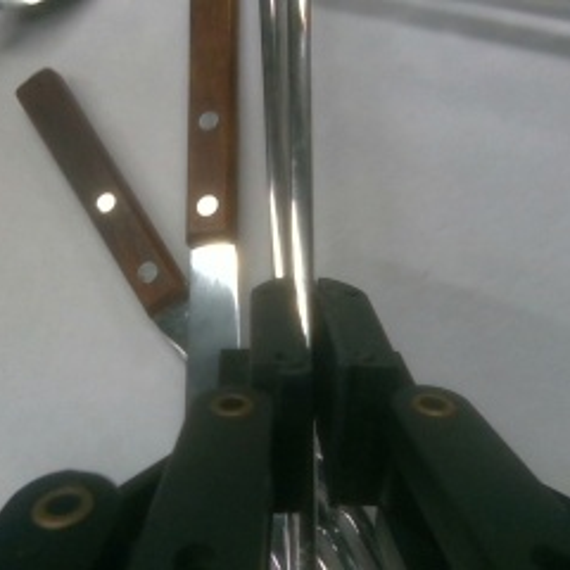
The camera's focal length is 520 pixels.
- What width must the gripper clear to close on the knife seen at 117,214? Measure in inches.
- 0.5 inches
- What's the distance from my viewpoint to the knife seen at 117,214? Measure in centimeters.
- 14.7 centimeters
